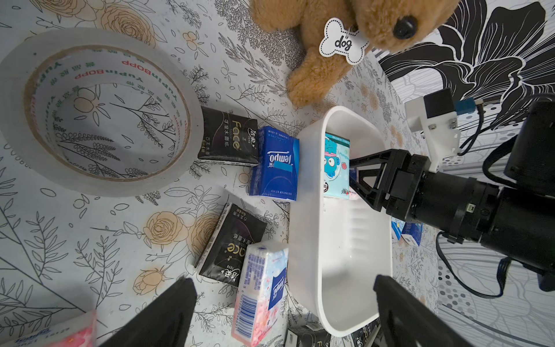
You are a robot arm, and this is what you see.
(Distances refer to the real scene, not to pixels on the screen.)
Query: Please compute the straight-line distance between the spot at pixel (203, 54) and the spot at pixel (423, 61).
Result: Approx. 51.9 centimeters
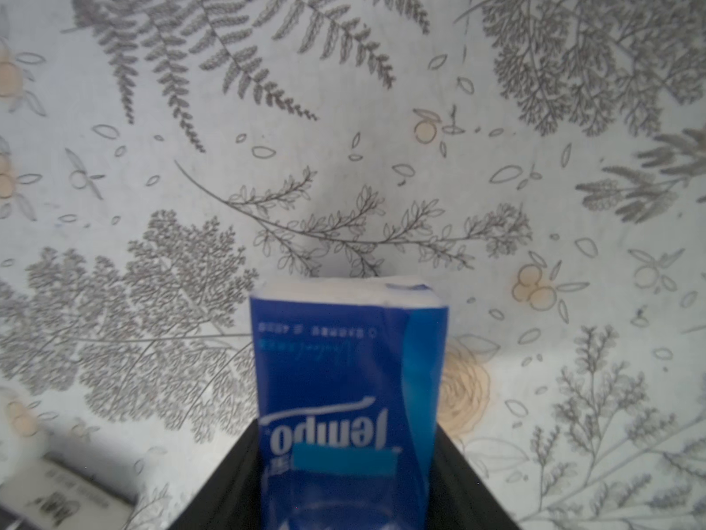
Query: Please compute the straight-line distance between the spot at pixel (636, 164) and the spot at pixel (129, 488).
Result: Approx. 23.5 centimeters
